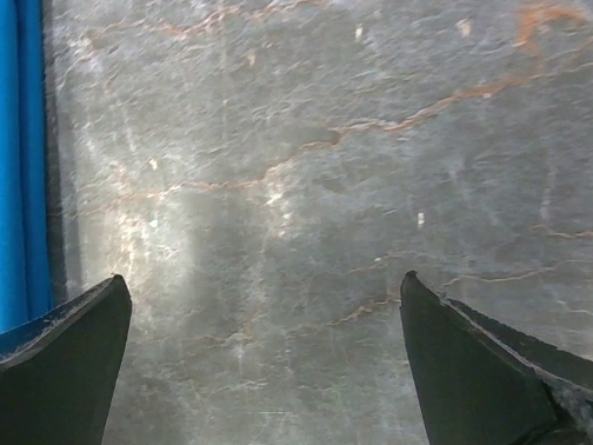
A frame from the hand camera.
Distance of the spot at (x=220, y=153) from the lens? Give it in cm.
19.2 centimeters.
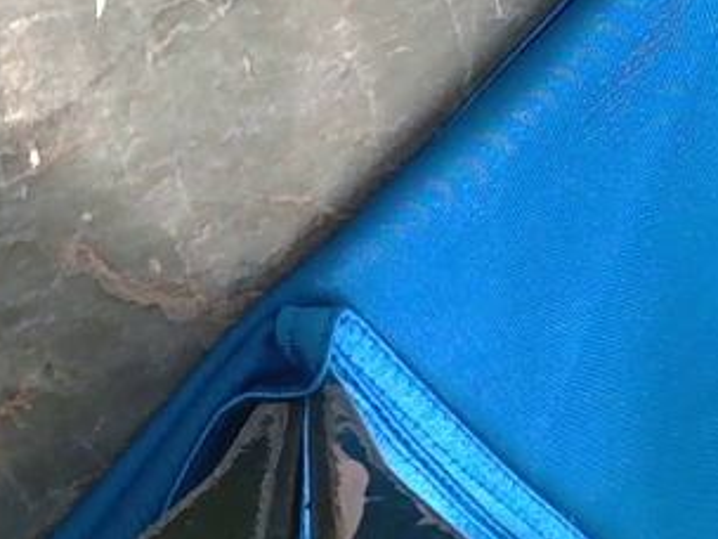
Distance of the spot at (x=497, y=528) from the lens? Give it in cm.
19.3 centimeters.
